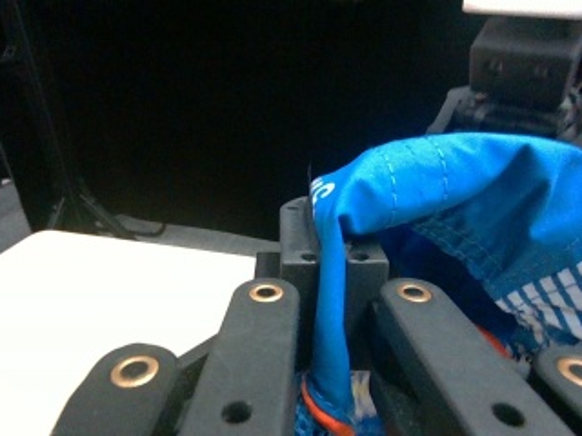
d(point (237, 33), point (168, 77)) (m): 0.288
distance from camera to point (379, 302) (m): 0.076
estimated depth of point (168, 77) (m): 1.282
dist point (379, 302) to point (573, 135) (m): 0.169
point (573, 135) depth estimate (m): 0.187
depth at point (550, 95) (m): 0.184
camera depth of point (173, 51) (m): 1.237
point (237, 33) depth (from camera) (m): 1.156
